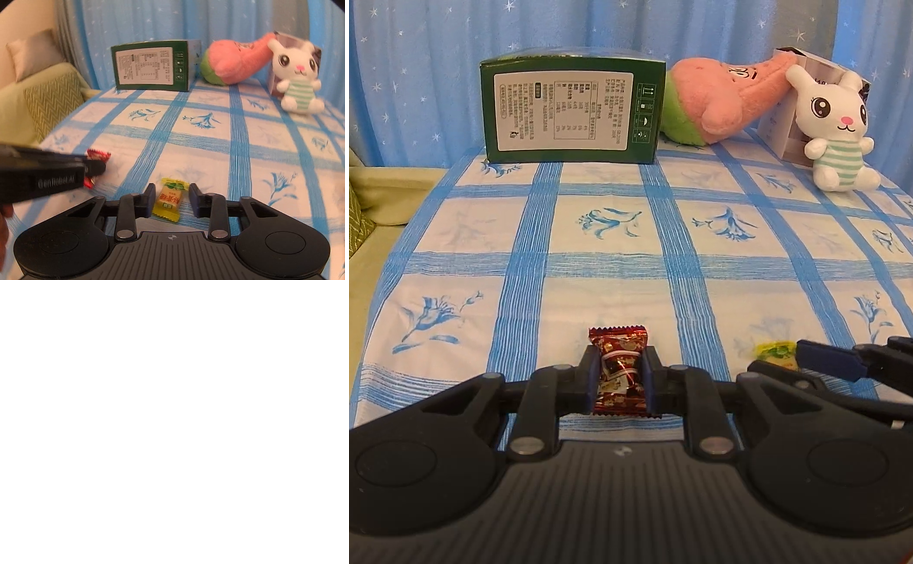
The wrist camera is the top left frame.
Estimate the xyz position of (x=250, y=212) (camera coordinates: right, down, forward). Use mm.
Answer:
(40, 32, 70)

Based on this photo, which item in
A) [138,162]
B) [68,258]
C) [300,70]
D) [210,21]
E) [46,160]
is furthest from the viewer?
[210,21]

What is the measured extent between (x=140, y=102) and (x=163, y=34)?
0.52 meters

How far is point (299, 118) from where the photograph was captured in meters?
0.28

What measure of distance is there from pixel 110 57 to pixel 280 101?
1.02m

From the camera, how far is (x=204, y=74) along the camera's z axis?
0.41 m

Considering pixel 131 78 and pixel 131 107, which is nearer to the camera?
pixel 131 107

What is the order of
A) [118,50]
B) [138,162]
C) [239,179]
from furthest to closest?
[118,50] → [138,162] → [239,179]

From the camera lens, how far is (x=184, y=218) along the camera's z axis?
0.15 meters

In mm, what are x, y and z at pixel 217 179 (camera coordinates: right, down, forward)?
(53, 35, 183)

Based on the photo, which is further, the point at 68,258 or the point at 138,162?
the point at 138,162

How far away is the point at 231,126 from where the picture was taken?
26.0 cm

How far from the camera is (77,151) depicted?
0.23m

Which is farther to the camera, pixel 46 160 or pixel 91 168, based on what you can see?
pixel 91 168

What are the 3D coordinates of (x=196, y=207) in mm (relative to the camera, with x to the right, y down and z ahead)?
(16, 37, 97)

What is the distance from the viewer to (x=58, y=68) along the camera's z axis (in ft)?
2.82

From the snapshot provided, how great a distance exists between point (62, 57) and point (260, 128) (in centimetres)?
143.3

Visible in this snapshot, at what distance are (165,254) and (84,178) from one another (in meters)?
0.09

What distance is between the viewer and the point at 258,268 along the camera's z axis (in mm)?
35

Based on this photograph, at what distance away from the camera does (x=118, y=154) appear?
0.723 feet

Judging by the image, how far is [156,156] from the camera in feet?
0.71

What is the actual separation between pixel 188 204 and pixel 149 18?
2.732 feet

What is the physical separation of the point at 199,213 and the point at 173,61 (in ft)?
1.12
